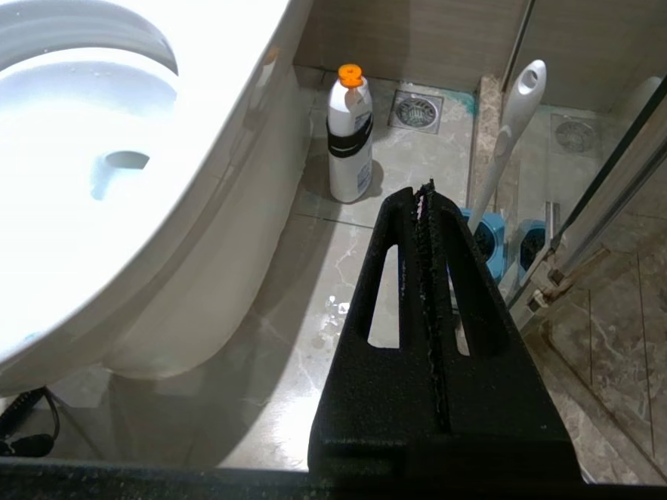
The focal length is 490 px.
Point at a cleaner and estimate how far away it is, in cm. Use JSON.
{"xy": [348, 109], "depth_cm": 66.1}
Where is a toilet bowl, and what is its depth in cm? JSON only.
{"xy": [97, 132], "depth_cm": 60.8}
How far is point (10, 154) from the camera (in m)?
0.549
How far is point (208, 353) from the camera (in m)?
0.702
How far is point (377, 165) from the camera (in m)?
0.900
